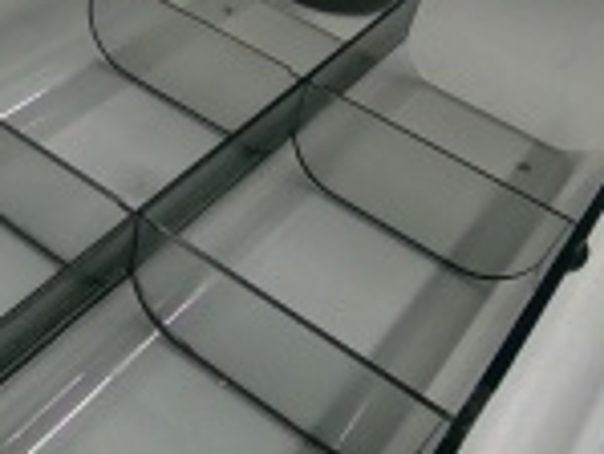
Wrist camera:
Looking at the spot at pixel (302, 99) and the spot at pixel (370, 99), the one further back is the spot at pixel (370, 99).
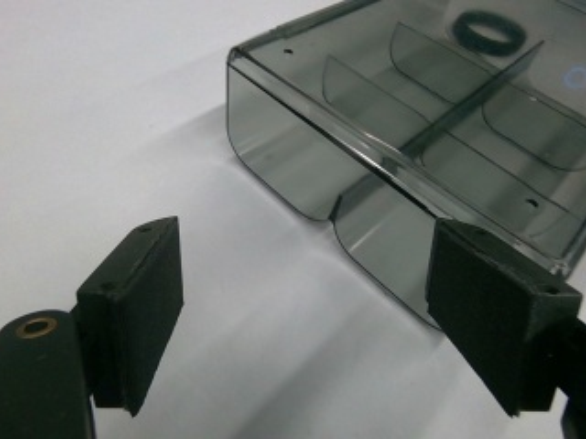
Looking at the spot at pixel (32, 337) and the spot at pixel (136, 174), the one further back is the spot at pixel (136, 174).
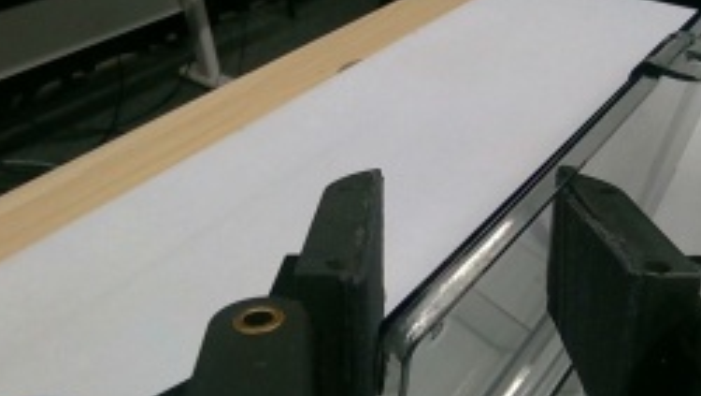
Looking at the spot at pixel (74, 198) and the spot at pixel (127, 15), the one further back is the spot at pixel (127, 15).
